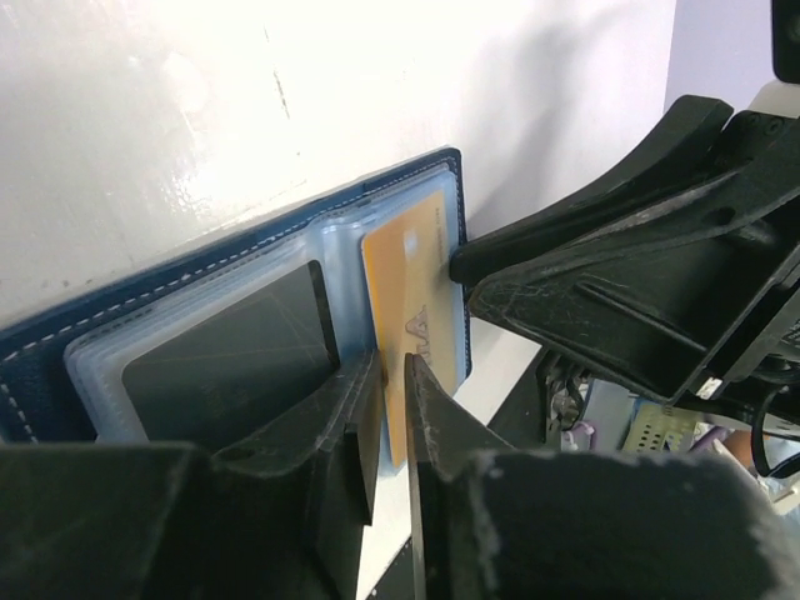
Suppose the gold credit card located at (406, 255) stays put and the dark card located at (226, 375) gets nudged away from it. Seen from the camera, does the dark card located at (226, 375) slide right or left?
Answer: Left.
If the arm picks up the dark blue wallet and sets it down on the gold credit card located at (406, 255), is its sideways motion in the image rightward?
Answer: Yes.
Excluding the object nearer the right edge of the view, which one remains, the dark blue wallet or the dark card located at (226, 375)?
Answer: The dark blue wallet.
